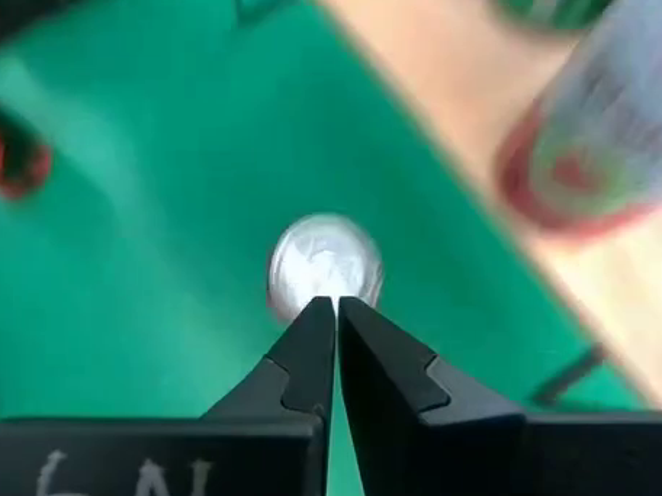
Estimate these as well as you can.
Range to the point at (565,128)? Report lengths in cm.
16.3 cm
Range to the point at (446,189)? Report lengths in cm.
38.7 cm
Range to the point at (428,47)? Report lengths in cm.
25.0 cm
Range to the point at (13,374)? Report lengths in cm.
34.4 cm
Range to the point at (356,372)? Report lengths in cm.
8.6 cm
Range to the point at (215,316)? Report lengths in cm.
35.8 cm
